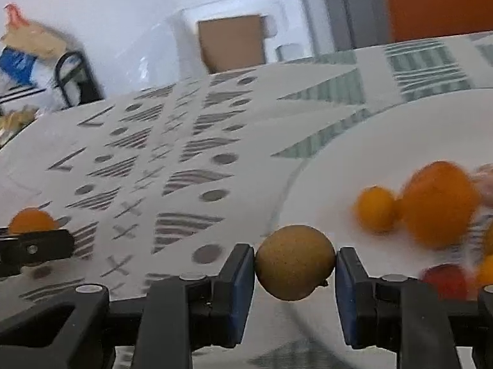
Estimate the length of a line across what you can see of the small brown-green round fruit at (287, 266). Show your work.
True size ≈ 2.2 cm
Opposite edges: (262, 285), (326, 237)
Size in pixels = √((326 - 262)² + (285 - 237)²) = 80 px
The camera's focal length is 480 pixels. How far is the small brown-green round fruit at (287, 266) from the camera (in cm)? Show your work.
Depth = focal length × true size / size in pixels = 480 × 2.2 / 80 = 13.2 cm
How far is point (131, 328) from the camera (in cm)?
8.6
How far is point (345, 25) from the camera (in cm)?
167.8
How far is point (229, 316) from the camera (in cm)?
9.4
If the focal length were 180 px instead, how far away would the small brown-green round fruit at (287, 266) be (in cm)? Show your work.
Depth = focal length × true size / size in pixels = 180 × 2.2 / 80 = 5.0 cm
